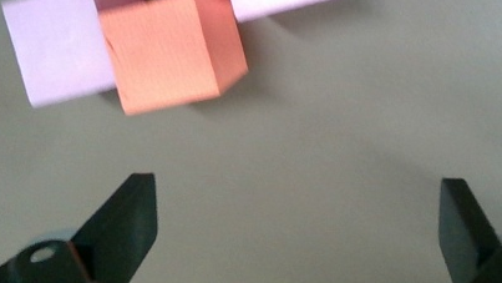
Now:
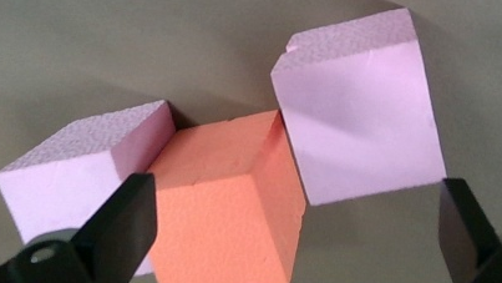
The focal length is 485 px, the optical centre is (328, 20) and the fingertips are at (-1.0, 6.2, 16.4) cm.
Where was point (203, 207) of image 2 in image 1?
[155, 25]
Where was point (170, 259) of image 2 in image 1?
[127, 73]
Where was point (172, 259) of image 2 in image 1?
[129, 73]
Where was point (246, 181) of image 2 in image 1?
[188, 0]
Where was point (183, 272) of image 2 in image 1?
[138, 83]
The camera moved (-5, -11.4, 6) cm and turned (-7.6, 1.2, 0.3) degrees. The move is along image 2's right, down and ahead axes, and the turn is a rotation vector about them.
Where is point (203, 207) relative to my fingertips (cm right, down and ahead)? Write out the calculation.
Match in image 1: (155, 25)
Lens distortion: small
Corrected for the turn = (155, 25) rotated by (7.6, -1.2, -0.3) degrees = (142, -39)
Shift in y = -39 - 207 = -246 px
Pixels from centre = -39 - 20 = -59 px
Depth = (focal length × move down - pixels from centre × move ahead) / shift = (485 × (-11.4) - (-59) × 6) / (-246) = (-5529 - (-354)) / (-246) = -5175 / (-246) = 21.0 cm
Right of the camera = (x - centre x) × depth / focal length = (203 - 328) × 21.0 / 485 = -5.4 cm
Down from the camera = (y - centre y) × depth / focal length = (207 - 20) × 21.0 / 485 = 8.1 cm
Offset = (right, down, depth) - fingertips = (-5.4, 8.1, 21.0) - (-1.0, 6.2, 16.4) = (-4.4, 1.9, 4.6) cm
Between the fingers? no
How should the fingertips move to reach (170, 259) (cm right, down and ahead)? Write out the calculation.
Match in image 1: (127, 73)
Lens distortion: small
Corrected for the turn = (127, 73) rotated by (7.6, -1.2, -0.3) degrees = (116, 10)
Shift in y = 10 - 259 = -249 px
Pixels from centre = 10 - 20 = -10 px
Depth = (focal length × move down - pixels from centre × move ahead) / shift = (485 × (-11.4) - (-10) × 6) / (-249) = (-5529 - (-60)) / (-249) = -5469 / (-249) = 22.0 cm
Right of the camera ≈ -7.3 cm
Down from the camera ≈ 11.0 cm
Offset = (right, down, depth) - fingertips = (-7.3, 11.0, 22.0) - (-1.0, 6.2, 16.4) = (-6.3, 4.8, 5.6) cm
Between the fingers? no
